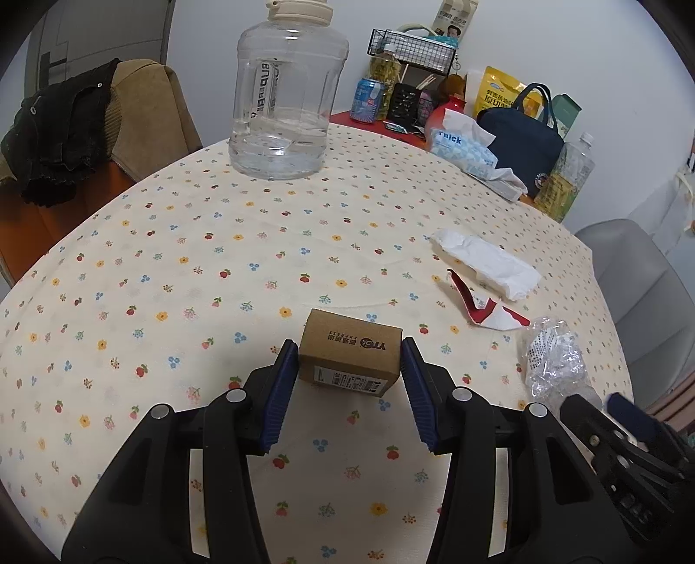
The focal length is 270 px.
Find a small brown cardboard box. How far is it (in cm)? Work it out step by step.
Location: (352, 354)
Edge pixels: (300, 343), (400, 366)
Apparent span = sqrt((400 - 300)^2 + (366 - 343)^2) = 103 px
True span ≈ 4.5 cm
Depth = focal length * true span / apparent span = 270 * 4.5 / 103 = 11.8 cm
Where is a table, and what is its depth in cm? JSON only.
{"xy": [130, 260], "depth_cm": 15.4}
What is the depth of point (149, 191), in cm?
21.0
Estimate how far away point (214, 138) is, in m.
1.08
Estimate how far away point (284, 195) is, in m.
0.25
